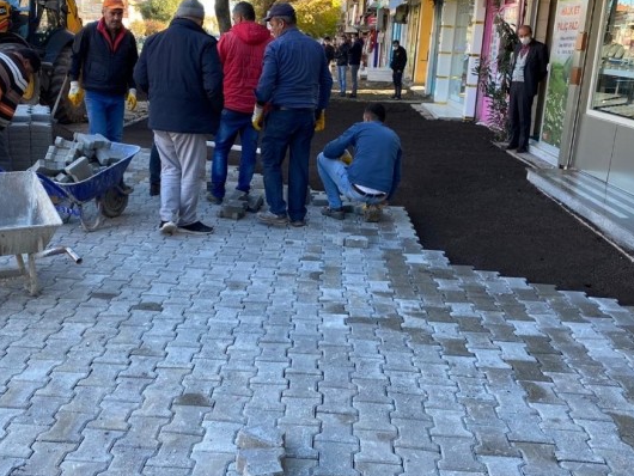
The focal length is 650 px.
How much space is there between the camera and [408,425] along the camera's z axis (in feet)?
10.3

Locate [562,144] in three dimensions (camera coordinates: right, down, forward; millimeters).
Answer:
(3440, -1322, 9168)

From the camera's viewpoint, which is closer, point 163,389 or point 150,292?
point 163,389

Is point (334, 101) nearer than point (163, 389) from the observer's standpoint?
No

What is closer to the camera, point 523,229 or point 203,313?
point 203,313

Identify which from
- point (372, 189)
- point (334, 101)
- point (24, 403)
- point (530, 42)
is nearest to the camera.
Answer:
point (24, 403)

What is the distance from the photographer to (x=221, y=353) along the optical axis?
373 centimetres

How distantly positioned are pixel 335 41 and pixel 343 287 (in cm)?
2842

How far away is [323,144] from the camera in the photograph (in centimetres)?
1102

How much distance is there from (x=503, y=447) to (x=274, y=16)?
4411 mm

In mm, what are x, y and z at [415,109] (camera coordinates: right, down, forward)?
(2556, -3342, 16759)

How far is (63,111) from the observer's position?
11.7 metres

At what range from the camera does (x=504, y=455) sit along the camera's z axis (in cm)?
296

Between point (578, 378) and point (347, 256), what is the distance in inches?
89.5

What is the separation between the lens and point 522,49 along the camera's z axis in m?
10.3

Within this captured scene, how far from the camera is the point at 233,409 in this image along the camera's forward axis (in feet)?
10.4

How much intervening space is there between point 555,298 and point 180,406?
117 inches

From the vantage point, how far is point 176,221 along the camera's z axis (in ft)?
19.3

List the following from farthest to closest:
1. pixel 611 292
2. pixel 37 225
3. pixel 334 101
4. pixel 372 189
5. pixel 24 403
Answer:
pixel 334 101, pixel 372 189, pixel 611 292, pixel 37 225, pixel 24 403

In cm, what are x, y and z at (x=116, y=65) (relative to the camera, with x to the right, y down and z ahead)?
(-209, -181, 659)

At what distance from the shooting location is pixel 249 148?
6.86m

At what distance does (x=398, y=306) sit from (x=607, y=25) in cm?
593

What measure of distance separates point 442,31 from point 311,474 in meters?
17.8
